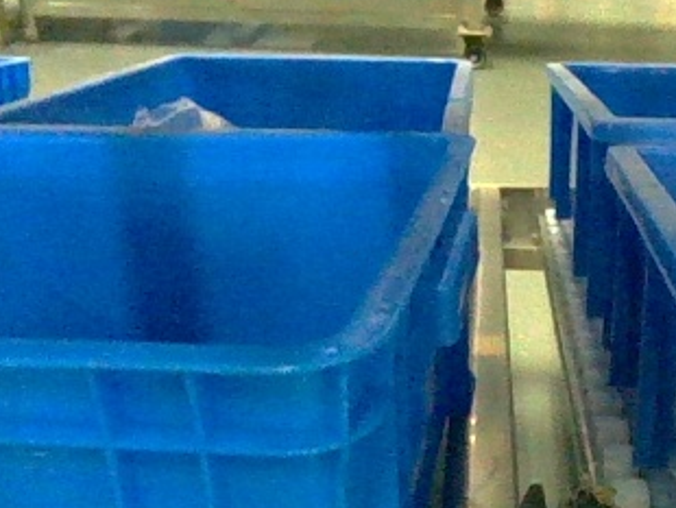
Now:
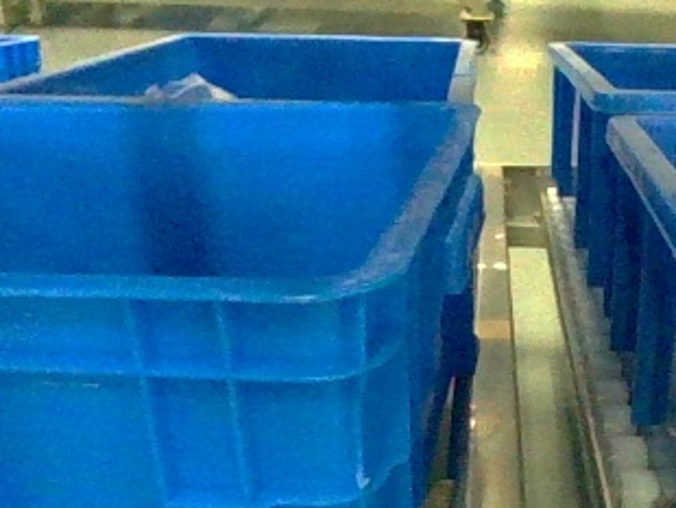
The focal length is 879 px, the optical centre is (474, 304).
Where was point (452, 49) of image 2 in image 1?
[448, 69]
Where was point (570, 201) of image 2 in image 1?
[568, 225]
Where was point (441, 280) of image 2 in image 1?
[432, 332]
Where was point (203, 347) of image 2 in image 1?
[174, 419]
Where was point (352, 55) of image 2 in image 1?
[346, 76]
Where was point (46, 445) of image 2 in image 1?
out of view
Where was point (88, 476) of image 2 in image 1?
out of view
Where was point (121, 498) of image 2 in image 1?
out of view
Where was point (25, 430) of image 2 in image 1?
out of view
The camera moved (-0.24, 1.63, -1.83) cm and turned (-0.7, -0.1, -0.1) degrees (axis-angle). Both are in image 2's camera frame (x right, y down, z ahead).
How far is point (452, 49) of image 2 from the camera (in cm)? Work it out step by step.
Match in image 1: (448, 69)
Lens distortion: small
With the camera's turn undone = (448, 69) rotated by (0.7, 0.1, 0.1) degrees = (450, 57)
Parallax in y = 57 - 49 = 8 px, too small to triangulate
Depth by eye ~ 102.6 cm
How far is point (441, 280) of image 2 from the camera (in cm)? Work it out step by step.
Match in image 1: (432, 332)
Lens distortion: small
With the camera's turn undone = (432, 332) rotated by (0.7, 0.1, 0.1) degrees = (434, 321)
Parallax in y = 321 - 280 = 41 px
Pixels from centre = 321 - 304 = 17 px
Depth = (focal length * move down - pixels from centre * move ahead) / parallax = (879 * 1.63 - 17 * (-1.83)) / 41 = (1432.77 - (-31.11)) / 41 = 1463.88 / 41 = 35.7 cm
